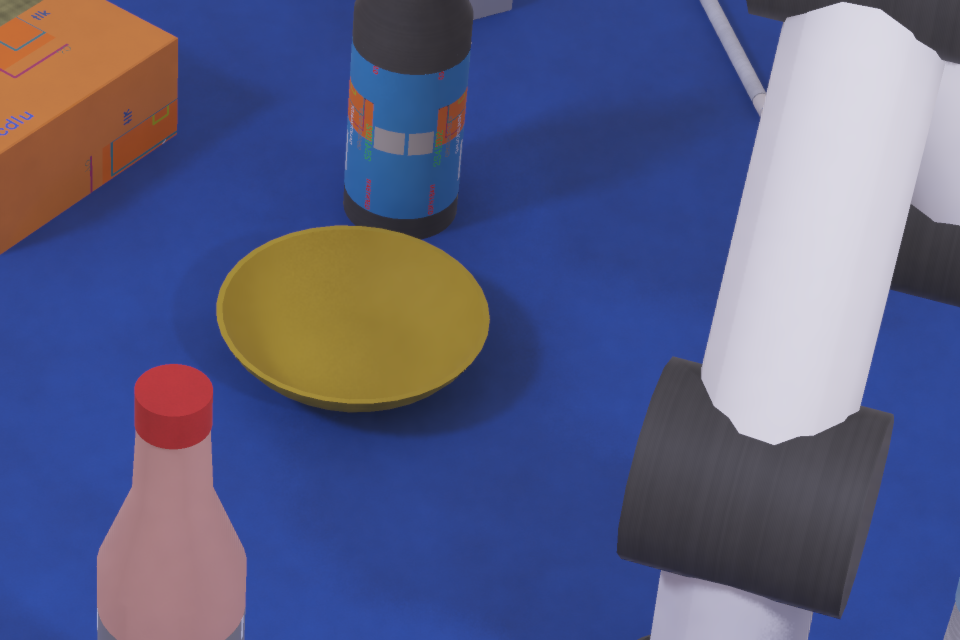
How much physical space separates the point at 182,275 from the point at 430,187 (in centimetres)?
13.6

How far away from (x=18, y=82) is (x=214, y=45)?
175 millimetres

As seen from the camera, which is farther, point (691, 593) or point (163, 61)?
point (163, 61)

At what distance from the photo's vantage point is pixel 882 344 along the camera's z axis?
1.595 metres

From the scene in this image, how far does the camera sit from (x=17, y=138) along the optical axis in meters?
1.567

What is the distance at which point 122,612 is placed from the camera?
4.040ft

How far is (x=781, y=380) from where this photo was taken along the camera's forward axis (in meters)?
1.215

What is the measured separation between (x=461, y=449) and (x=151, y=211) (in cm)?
23.7

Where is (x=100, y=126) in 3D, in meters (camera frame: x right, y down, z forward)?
(-0.198, -0.101, 1.621)

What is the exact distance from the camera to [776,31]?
1801 millimetres

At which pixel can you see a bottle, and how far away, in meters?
(172, 525), 1.211 meters

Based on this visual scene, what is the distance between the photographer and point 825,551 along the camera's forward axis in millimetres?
1212

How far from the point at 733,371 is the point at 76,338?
0.448 m

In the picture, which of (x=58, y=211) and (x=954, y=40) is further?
(x=58, y=211)

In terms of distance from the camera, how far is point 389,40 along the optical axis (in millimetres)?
1550

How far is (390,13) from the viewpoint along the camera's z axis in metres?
1.547

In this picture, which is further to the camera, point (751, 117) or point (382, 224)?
point (751, 117)

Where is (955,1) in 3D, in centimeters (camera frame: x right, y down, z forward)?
(17.9, -12.0, 116.9)
